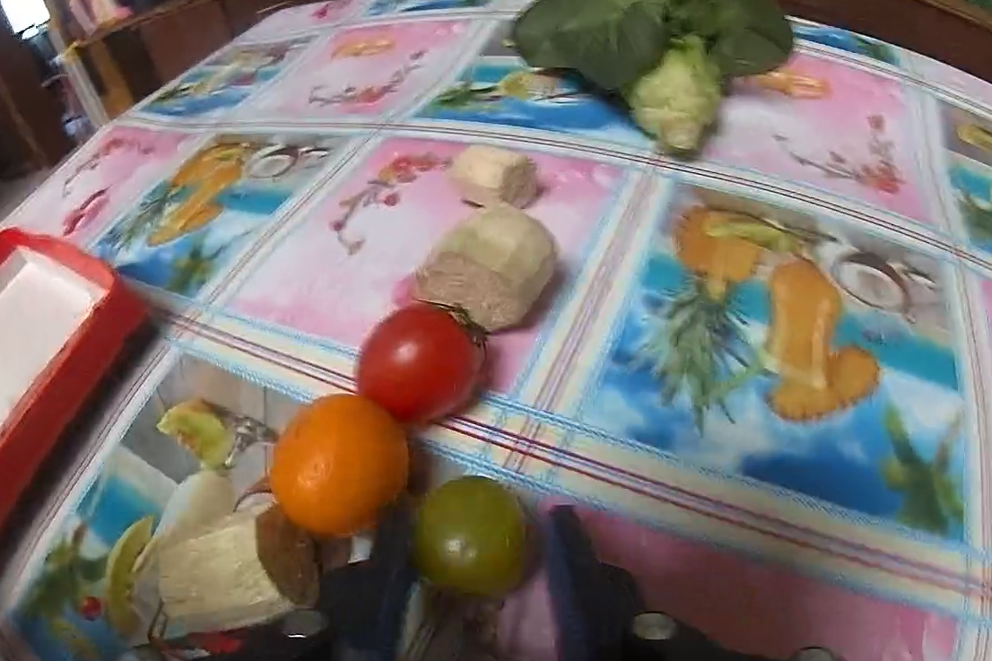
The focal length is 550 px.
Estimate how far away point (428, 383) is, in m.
0.13
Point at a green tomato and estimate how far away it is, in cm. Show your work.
Location: (471, 534)
Edge pixels: (414, 527), (535, 547)
Size in pixels = √((535 − 414)² + (547 − 527)²) = 123 px
Real size ≈ 2.6 cm
Distance = focal length × real size / size in pixels = 550 × 2.6 / 123 = 11.6 cm
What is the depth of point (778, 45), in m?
0.19
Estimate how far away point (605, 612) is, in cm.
8.3
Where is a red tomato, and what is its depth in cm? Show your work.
Location: (422, 362)
Edge pixels: (372, 328), (471, 398)
Size in pixels = √((471 − 372)² + (398 − 328)²) = 121 px
Real size ≈ 3.1 cm
Distance = focal length × real size / size in pixels = 550 × 3.1 / 121 = 14.1 cm
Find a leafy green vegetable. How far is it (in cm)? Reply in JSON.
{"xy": [657, 30], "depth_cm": 19.0}
